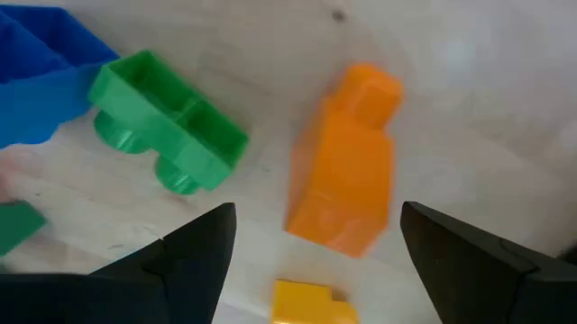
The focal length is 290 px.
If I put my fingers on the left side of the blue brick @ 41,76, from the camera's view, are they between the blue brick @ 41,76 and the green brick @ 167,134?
no

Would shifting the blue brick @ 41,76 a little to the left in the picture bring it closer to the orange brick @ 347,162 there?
no

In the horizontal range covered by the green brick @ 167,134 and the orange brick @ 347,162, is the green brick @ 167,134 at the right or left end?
left

